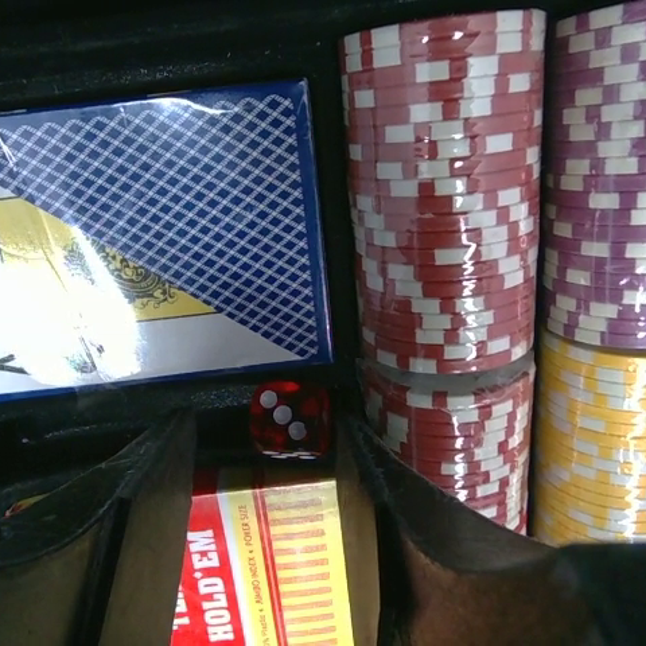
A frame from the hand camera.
distance camera the red die
Use centimeters. No need to be exact. Leave out the unit.
Answer: 14
